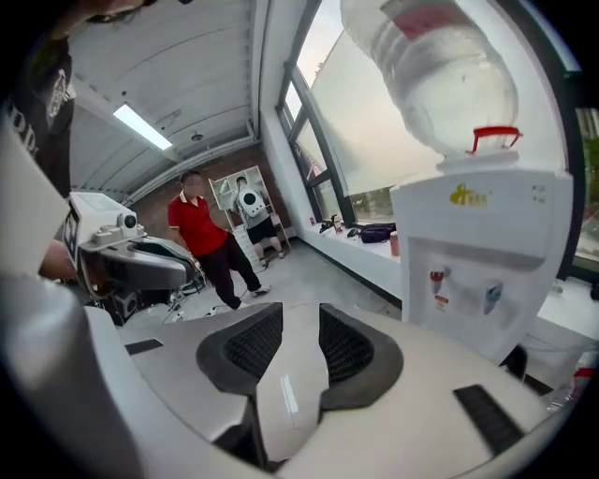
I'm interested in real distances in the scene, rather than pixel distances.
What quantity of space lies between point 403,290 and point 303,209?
2175 mm

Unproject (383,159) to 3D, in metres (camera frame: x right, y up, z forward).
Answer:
(0.612, 0.572, 0.890)

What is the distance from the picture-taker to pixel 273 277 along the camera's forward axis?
191.1 cm

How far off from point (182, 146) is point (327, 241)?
3316 millimetres

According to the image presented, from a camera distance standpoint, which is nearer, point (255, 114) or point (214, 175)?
point (255, 114)

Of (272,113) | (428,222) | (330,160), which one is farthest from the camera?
(272,113)

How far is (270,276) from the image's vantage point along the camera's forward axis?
195.5 cm

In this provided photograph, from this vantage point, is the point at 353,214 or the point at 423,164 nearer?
the point at 423,164

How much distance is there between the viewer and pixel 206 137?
2.23 meters

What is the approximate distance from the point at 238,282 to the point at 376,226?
6.895ft

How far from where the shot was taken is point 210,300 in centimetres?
181.2

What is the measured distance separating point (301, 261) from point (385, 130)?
1812 millimetres

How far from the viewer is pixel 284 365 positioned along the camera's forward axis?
28.46 inches

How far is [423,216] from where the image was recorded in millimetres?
207

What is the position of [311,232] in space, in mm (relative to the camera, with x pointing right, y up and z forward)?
(159, 61, 2121)

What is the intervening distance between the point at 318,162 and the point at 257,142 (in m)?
1.89

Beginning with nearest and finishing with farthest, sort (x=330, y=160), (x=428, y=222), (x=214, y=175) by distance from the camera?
(x=428, y=222) < (x=330, y=160) < (x=214, y=175)

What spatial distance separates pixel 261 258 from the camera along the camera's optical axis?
2433mm

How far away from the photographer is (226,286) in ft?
3.77

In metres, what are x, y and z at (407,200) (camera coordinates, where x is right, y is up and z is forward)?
(0.201, 0.068, 0.226)

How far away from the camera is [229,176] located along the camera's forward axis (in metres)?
2.65

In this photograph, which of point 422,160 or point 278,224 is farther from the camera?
point 278,224

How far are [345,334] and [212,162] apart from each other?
361.9 centimetres
